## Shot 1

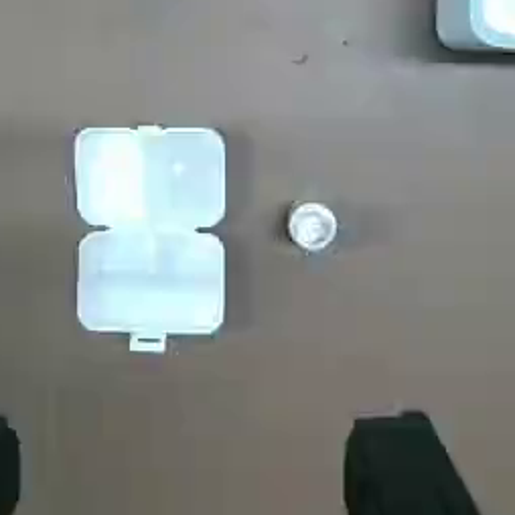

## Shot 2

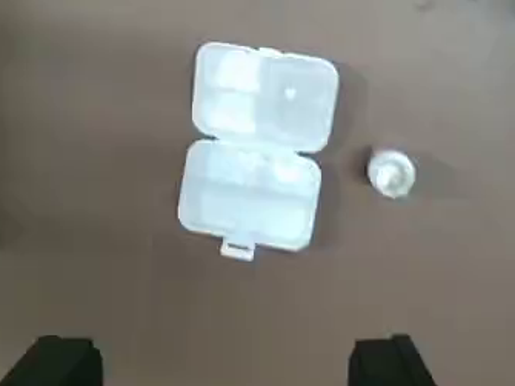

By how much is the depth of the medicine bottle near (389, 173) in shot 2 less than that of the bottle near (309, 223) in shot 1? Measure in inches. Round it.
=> 5
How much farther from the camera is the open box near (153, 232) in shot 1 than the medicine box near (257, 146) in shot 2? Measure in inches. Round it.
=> 4
